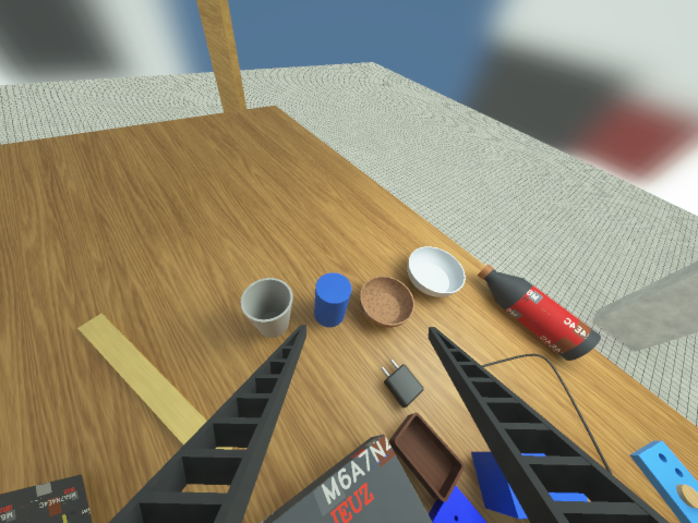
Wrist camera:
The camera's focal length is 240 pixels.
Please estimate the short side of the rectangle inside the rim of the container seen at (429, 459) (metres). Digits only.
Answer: 0.041
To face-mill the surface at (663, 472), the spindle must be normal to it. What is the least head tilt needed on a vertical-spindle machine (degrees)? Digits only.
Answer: 0
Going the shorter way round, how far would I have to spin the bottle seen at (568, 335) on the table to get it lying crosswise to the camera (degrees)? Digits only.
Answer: 50
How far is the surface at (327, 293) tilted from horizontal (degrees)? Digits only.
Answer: 1
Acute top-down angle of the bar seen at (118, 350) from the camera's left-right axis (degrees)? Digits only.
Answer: 34
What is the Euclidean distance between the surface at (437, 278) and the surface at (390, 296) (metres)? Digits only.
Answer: 0.110
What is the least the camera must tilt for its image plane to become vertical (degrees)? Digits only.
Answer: 51
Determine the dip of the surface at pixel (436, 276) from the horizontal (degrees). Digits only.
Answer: 0
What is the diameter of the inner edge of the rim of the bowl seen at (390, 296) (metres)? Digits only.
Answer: 0.088
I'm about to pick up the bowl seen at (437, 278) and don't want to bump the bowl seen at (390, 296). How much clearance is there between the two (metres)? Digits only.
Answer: 0.021
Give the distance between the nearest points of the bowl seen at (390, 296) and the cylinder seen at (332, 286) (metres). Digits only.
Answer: 0.023
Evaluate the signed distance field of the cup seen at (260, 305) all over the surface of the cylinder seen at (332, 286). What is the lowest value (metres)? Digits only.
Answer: 0.032
